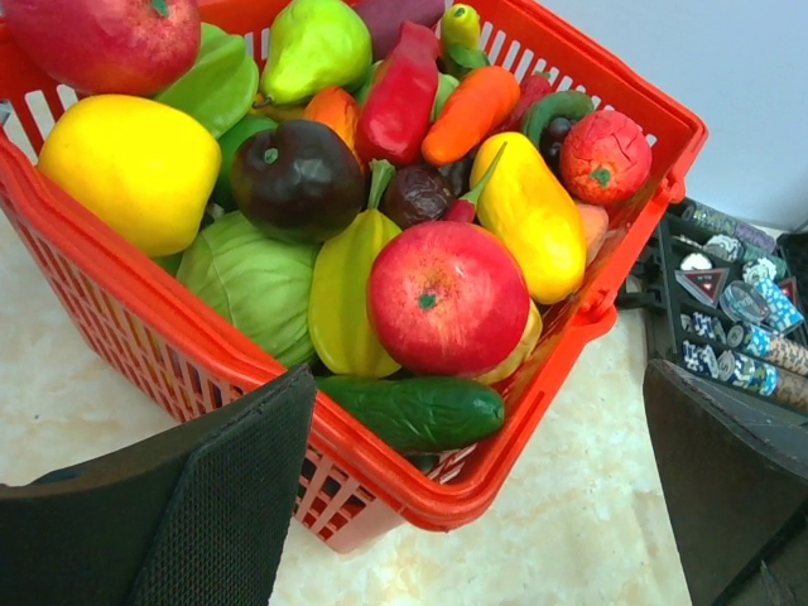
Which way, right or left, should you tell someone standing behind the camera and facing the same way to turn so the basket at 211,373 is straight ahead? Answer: left
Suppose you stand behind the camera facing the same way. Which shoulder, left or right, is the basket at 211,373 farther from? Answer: right
